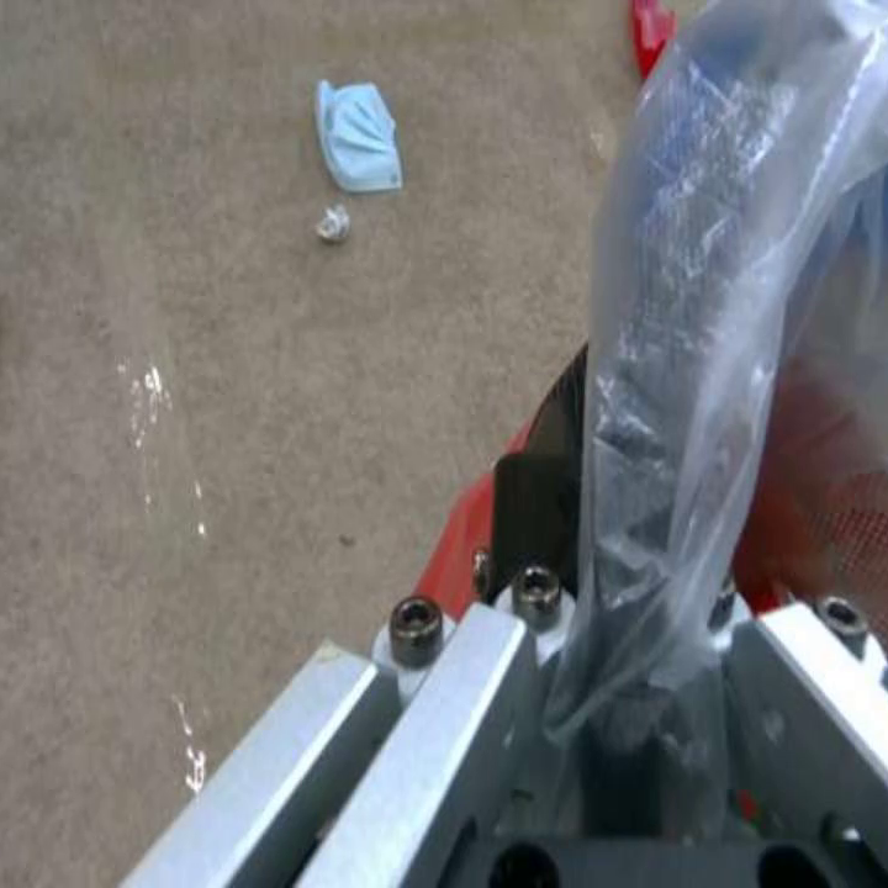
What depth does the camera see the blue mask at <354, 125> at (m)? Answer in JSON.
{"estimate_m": 0.630}
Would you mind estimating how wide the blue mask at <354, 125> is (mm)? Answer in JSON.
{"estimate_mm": 80}
